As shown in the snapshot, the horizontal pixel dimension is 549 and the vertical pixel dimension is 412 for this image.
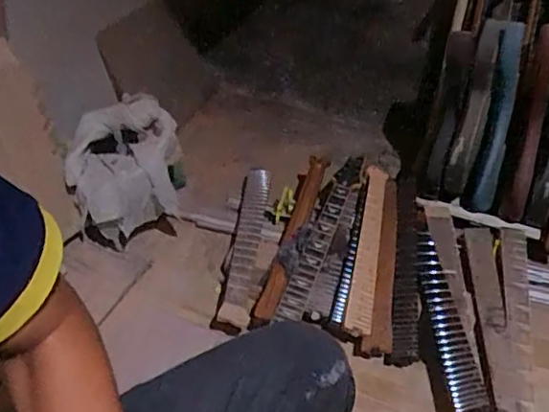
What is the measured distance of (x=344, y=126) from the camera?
6.167 ft

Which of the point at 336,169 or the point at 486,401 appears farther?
the point at 336,169

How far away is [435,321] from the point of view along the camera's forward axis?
3.937 feet

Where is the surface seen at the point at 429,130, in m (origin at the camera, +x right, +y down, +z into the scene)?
(0.435, -0.211, 1.605)

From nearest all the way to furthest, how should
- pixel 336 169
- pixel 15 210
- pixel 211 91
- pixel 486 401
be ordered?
pixel 15 210, pixel 486 401, pixel 336 169, pixel 211 91

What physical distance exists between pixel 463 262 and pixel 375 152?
23.65 inches

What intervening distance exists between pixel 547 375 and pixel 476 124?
2.051 ft

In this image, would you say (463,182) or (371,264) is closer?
(371,264)

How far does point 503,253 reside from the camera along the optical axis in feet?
4.417

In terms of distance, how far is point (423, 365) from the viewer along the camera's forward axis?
3.826 feet

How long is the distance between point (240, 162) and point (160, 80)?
2.000 feet

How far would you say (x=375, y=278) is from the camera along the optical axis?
4.109 ft

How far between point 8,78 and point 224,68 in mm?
768

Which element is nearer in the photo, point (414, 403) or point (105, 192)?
point (414, 403)

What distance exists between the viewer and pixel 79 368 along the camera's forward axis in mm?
420

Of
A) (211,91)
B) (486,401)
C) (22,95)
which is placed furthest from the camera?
(211,91)

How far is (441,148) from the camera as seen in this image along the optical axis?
1.576 meters

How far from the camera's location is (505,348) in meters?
1.145

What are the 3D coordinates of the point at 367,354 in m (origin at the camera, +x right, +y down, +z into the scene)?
(0.193, 0.307, 1.187)

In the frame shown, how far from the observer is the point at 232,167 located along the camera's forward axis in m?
1.567

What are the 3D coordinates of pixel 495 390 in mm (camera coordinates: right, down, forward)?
(418, 348, 1082)

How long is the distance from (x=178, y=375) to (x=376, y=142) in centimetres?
141.0

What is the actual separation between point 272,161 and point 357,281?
22.66 inches
